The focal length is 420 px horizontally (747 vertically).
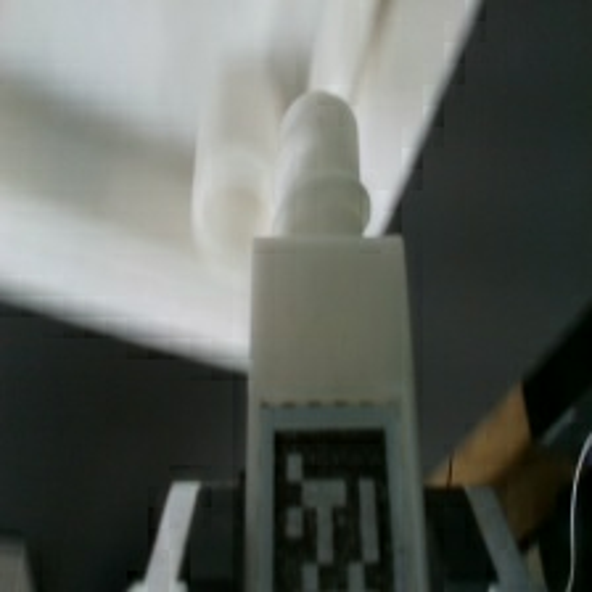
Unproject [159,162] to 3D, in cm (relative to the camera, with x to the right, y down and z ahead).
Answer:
(-5.5, -2.8, 16.4)

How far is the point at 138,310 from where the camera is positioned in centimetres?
18.1

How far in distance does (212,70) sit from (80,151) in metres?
0.051

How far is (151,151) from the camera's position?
0.165m

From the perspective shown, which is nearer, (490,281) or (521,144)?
(521,144)

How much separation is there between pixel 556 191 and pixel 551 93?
38 millimetres

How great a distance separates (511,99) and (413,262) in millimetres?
66

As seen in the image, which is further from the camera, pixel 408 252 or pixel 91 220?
pixel 408 252

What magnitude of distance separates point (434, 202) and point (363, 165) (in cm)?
6.8

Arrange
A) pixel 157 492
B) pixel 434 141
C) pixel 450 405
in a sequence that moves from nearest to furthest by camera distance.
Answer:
pixel 434 141 → pixel 450 405 → pixel 157 492

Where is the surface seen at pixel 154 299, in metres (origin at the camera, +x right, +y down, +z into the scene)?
(-0.062, 0.002, 0.178)

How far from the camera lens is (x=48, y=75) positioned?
0.504 feet

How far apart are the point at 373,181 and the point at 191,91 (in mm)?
72

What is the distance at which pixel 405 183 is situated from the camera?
19.3 cm

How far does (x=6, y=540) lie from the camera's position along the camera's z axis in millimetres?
419

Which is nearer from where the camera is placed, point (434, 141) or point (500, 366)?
point (434, 141)

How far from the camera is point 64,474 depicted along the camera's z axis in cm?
34.4

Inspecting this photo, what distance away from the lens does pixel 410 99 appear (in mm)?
133

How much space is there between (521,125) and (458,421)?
16.5 centimetres

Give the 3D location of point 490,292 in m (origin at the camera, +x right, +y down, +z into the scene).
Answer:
(0.107, 0.000, 0.235)

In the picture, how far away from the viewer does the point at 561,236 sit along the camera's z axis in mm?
214

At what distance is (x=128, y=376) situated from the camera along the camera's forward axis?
0.270 meters

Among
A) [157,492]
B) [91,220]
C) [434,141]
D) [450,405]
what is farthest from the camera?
[157,492]
